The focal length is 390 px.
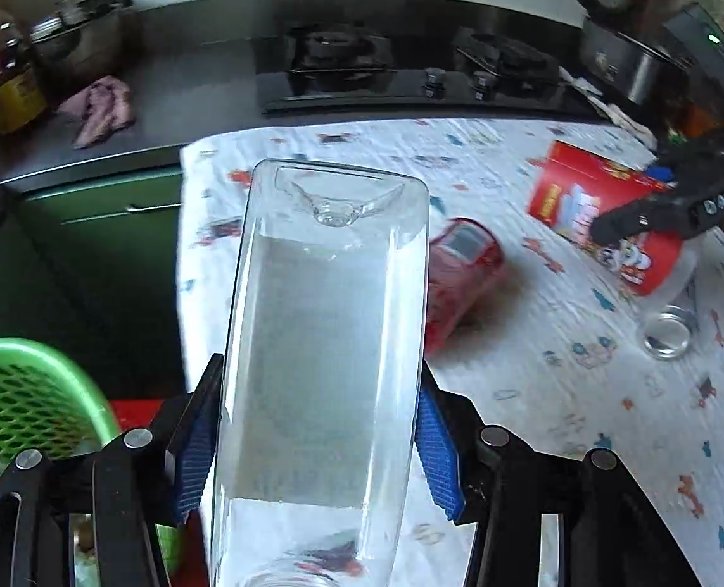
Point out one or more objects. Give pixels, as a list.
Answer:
- clear bottle (323, 360)

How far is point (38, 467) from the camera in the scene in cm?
5.5

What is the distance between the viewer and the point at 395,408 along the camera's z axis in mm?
102

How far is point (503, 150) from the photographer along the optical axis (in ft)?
1.585

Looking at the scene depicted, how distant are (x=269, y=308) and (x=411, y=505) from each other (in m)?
0.180

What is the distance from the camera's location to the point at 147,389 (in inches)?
36.94

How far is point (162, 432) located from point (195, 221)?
315mm

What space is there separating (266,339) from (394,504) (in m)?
0.059

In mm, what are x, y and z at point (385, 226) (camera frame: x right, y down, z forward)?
(7, -20, 117)

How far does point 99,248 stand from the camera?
1.819 feet

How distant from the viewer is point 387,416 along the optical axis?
4.01 inches

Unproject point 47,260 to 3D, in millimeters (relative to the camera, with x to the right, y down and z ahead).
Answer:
(-563, -48, 536)

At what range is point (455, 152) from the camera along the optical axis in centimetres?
46.6

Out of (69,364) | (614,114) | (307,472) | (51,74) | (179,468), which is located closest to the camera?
(179,468)

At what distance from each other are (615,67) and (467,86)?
43.0 centimetres

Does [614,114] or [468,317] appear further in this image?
[614,114]

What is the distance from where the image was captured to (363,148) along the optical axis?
450 mm

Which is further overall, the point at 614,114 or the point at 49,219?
the point at 614,114
